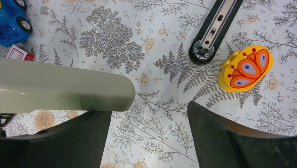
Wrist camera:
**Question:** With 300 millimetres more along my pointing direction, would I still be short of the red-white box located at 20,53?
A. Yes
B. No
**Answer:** B

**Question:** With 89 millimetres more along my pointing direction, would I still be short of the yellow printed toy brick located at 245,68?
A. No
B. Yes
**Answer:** A

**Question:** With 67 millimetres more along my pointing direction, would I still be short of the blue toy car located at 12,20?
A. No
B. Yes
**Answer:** B

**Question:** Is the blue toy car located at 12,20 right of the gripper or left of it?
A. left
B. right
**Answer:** A

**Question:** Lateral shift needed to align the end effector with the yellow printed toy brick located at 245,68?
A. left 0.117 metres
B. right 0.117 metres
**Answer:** B

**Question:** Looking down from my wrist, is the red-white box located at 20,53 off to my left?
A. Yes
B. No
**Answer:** A

